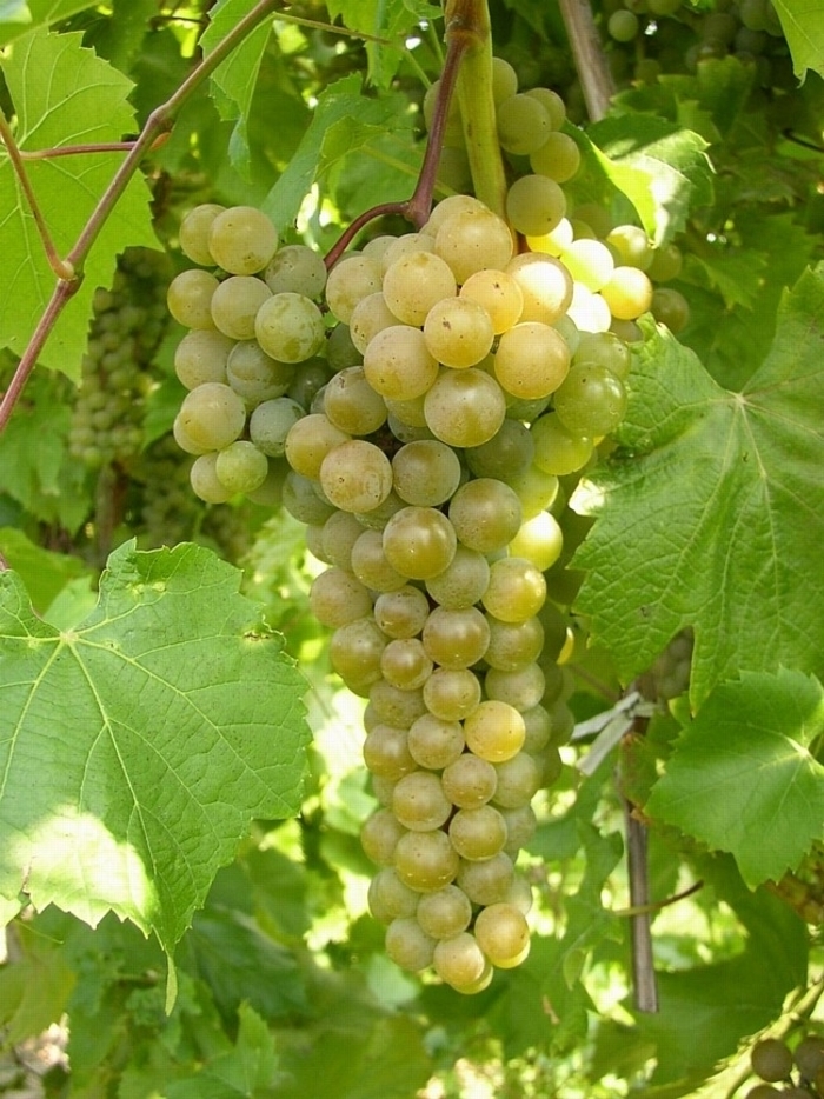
1. Is the single grape at column 241, row 240 out past 20 cm from the camera?
Yes.
2. Can you tell how much farther the camera is from the spot at column 703, row 534 than from the spot at column 476, row 340, in cm? Leave out the unit.
4.9
3. Camera-to-grape stem at column 427, row 167 range, in cm? Leave out the unit.
33.4
4. Tell me the distance from the viewpoint to the green grape at column 465, row 407. [cm] Leave out the unit.
30.6
5. Using depth, how far is the green grape at column 465, row 407 from the grape stem at column 427, row 167, in cm? Leave out the unit.
5.6
6. The spot at column 811, row 578 — depth, in cm? Leave out the unit.
34.9
7. Along the viewing direction, how far away is the spot at column 101, row 699, in cm? Leave out the unit.
31.6
8. Find the distance between the single grape at column 241, row 240 and the spot at column 703, row 534. [cm] Leave out the unit.
10.7
